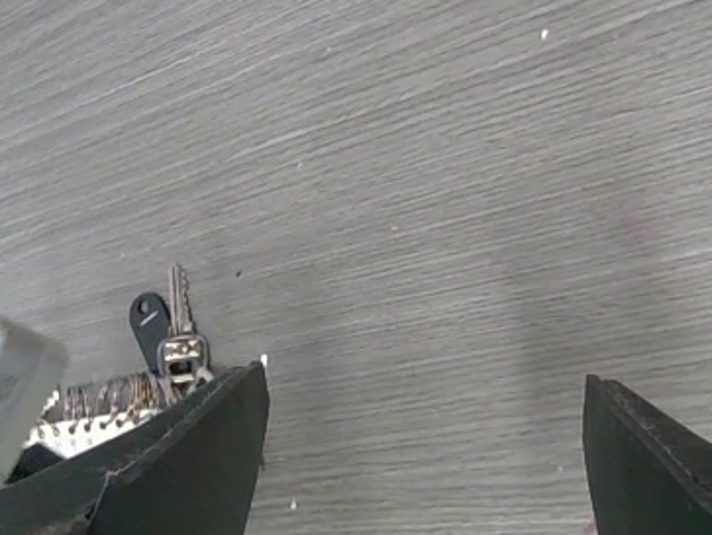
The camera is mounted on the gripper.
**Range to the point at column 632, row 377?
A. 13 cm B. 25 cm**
B.

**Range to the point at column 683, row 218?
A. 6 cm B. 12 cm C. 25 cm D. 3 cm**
C.

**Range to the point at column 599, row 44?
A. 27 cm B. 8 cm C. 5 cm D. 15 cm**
A.

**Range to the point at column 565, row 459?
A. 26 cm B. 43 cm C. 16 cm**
A.

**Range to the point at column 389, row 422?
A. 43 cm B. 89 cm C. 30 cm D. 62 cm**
C.

